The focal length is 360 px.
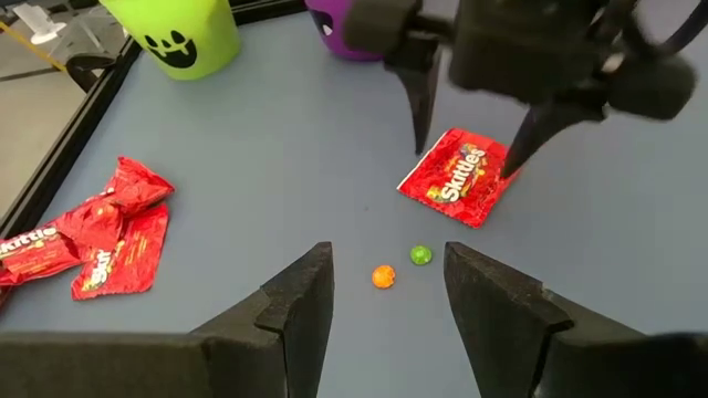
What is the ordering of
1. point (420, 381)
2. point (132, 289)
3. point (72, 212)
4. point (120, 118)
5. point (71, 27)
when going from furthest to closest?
point (71, 27)
point (120, 118)
point (72, 212)
point (132, 289)
point (420, 381)

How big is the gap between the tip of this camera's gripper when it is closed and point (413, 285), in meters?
0.15

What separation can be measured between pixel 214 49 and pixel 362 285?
363 mm

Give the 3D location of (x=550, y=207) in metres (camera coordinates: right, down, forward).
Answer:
(0.143, 0.003, 0.263)

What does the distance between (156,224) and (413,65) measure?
25.7 centimetres

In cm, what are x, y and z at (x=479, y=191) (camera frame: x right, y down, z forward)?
(9.5, -0.9, 27.7)

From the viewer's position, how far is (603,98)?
0.620 ft

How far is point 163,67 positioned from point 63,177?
17.6 centimetres

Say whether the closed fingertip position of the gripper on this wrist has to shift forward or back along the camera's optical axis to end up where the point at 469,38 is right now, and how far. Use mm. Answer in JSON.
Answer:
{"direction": "forward", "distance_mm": 40}

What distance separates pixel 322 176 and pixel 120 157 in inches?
8.29

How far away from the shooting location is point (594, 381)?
1.88 inches

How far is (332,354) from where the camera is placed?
0.23 meters

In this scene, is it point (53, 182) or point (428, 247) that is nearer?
point (428, 247)

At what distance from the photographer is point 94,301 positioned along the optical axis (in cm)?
28.9

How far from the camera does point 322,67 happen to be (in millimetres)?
423

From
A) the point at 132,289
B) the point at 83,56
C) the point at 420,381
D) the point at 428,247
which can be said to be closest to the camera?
the point at 420,381

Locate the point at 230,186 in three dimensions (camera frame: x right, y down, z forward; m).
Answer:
(-0.119, -0.016, 0.337)

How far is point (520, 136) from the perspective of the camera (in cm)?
23.6

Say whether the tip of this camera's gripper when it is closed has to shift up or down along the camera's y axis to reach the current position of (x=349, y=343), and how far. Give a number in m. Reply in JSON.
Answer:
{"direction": "down", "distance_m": 0.072}

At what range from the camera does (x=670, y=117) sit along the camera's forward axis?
0.18 meters

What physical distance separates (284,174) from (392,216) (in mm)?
113

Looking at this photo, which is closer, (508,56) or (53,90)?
(508,56)

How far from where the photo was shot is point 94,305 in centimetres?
28.7

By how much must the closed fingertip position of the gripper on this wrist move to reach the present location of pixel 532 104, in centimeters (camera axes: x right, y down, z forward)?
(7.0, -6.4, 5.3)

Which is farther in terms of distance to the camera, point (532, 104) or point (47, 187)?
point (47, 187)

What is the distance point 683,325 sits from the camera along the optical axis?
20.4 centimetres

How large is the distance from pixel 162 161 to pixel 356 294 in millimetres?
264
